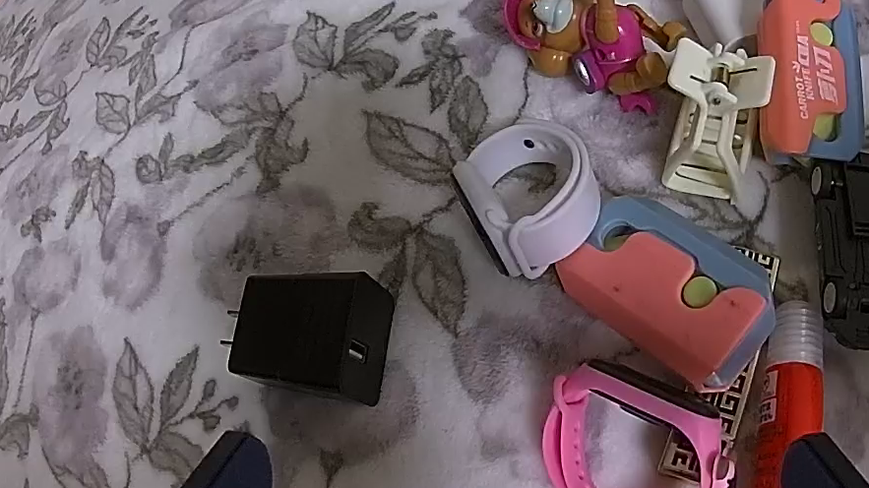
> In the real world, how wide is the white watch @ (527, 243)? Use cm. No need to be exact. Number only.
4
